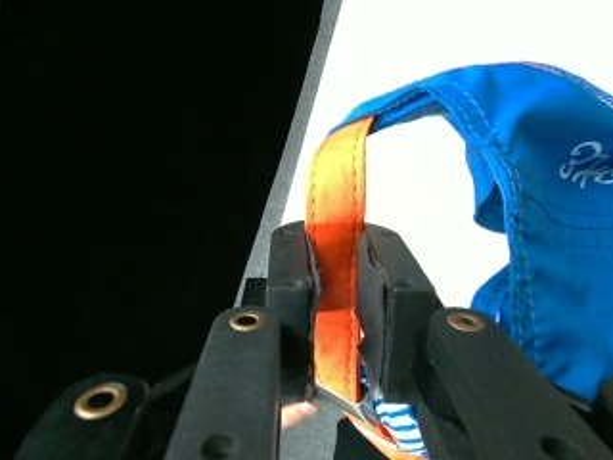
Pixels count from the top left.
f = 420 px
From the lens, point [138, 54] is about 105.0 cm away.
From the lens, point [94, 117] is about 103.0 cm away.
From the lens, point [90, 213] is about 109.4 cm away.
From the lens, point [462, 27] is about 46.6 cm away.
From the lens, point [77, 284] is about 112.8 cm away.
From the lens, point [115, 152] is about 108.4 cm away.
